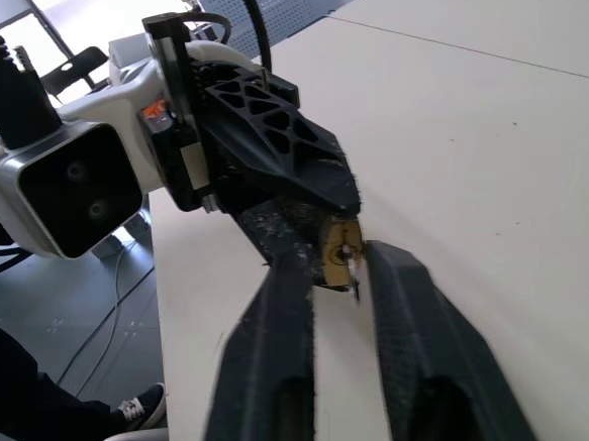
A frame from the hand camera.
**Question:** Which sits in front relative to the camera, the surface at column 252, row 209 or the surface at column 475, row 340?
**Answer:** surface at column 475, row 340

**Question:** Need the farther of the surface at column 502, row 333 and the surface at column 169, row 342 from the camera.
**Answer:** surface at column 169, row 342

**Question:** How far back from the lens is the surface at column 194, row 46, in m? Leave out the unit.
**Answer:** 0.161

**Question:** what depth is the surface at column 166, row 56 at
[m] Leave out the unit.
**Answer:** 0.132

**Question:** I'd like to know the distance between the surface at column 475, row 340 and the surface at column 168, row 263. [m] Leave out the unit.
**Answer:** 0.329

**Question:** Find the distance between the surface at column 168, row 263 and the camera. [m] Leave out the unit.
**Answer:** 0.360

